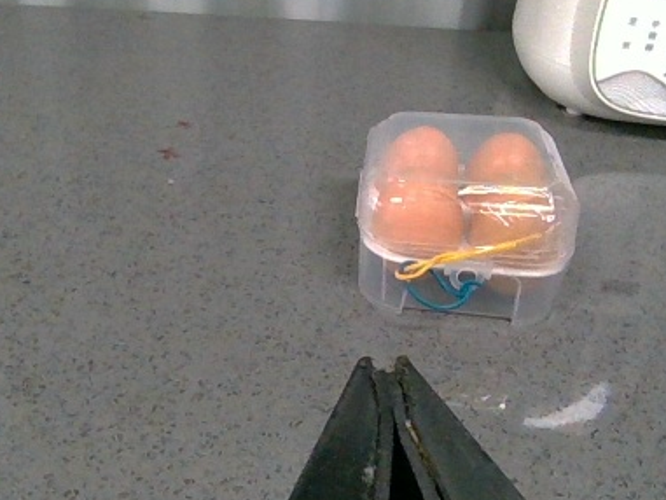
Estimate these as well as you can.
What's the camera's distance to pixel (638, 460)?
1) 10.2 cm
2) 27.0 cm
3) 16.6 cm
2) 27.0 cm
Compute the depth difference, pixel (123, 67) minus pixel (637, 399).
1) 122.4 cm
2) 59.8 cm
3) 29.2 cm
3) 29.2 cm
Camera distance of pixel (13, 144)?
1) 175.0 cm
2) 343.0 cm
3) 89.2 cm
4) 45.5 cm
4) 45.5 cm
which one closer to camera, pixel (659, 350) or pixel (450, 448)?
1) pixel (659, 350)
2) pixel (450, 448)
2) pixel (450, 448)
Looking at this photo, what's the depth of pixel (95, 312)?
1) 15.6 cm
2) 31.8 cm
2) 31.8 cm
Q: distance between pixel (450, 448) and pixel (638, 460)?
1) 6.7 cm
2) 22.4 cm
3) 12.3 cm
4) 41.0 cm
2) 22.4 cm
